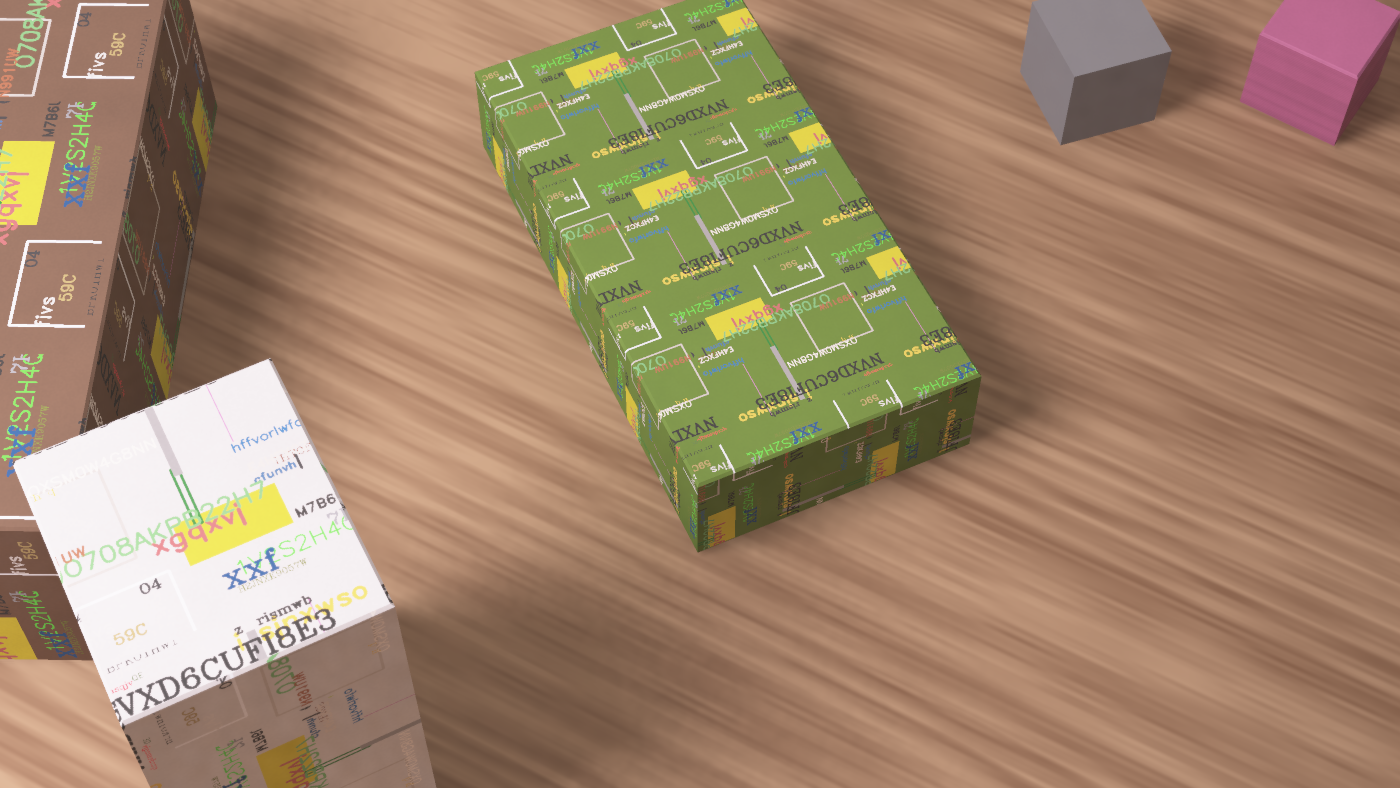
Q1. Find the distance between the cube at x=1319, y=62 and the box at x=724, y=266. I need it in millimetres. Tell me briefly.
A1. It's about 208 millimetres.

Q2. Range to the box at x=724, y=266 (millimetres)? Tell me briefly.
A2. It's about 687 millimetres away.

Q3. Where along the depth axis is the block at x=1094, y=65, counting from the camera (millimetres)? Tell me briefly.
A3. It's about 736 millimetres away.

Q4. How far back from the lens is the point at x=612, y=429 (millimetres)? Tell me briefly.
A4. Its depth is about 701 millimetres.

Q5. Estimate the distance between the camera and the cube at x=1319, y=62. I need it in millimetres. Tell me briefly.
A5. Depth: 738 millimetres.

